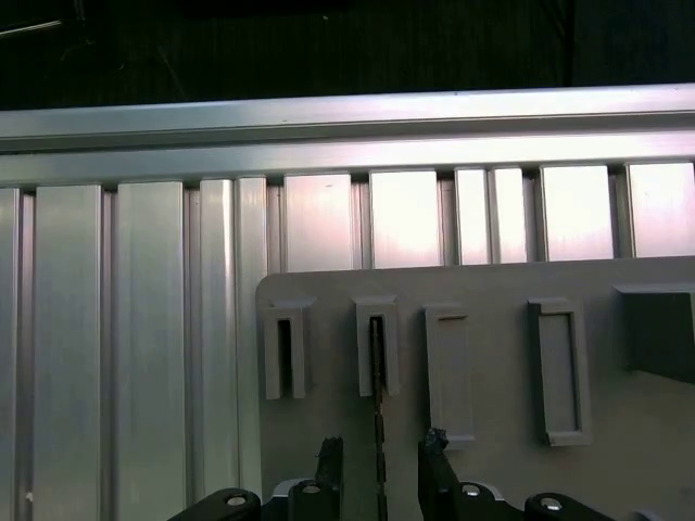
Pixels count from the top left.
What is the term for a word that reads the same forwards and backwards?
A palindrome.
If I drew a straight line from the point at 378,417 to the grey fixture at 495,284, how long would it be in inches? Leave out the unit.
3.0
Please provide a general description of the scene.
A grey panel with several raised, mostly rectangular features rests on a ribbed metallic surface. Black gripper fingers reach in from the bottom edge, with a thin, dark item between them. The area beyond the metallic surface is very dark.
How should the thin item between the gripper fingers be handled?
Gently, keeping it straight and unbent.
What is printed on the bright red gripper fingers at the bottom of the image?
The gripper fingers are black rather than bright red, and no printing is visible on them.
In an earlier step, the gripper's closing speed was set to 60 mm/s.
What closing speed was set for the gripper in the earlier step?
60 mm/s
